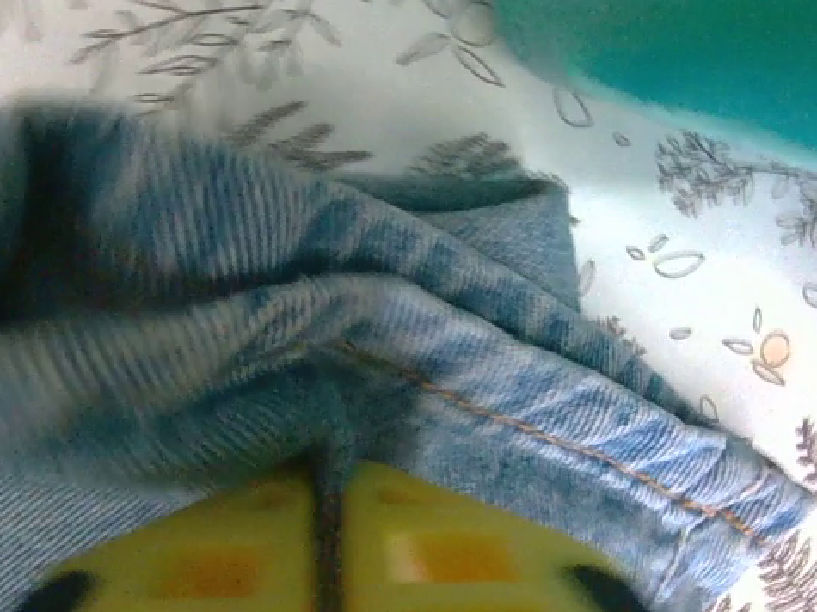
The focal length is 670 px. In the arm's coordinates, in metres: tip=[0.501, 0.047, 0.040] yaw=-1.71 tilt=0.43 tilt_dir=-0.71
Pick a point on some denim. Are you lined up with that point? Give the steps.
Denim: at (131, 313)
Spot straight below the gripper: (295, 441)
Gap right in the picture ≈ -0.026 m
Gap up in the picture ≈ 0.025 m
Picture right, in the arm's axes = (cos(yaw), sin(yaw)) = (cos(-1.71), sin(-1.71)) = (-0.139, -0.990)
Picture up, in the arm's axes = (-sin(yaw), cos(yaw)) = (0.990, -0.139)
Move = gap right × picture right + gap up × picture up = -0.026 × (-0.139, -0.990) + 0.025 × (0.990, -0.139) = (0.028, 0.022) m
New position = tip + move = (0.501, 0.047) + (0.028, 0.022) = (0.529, 0.069) m
Distance to move = √(0.028² + 0.022²) = 0.036 m
Lined up (within 0.02 m)? 0.036 ≥ 0.02, so no
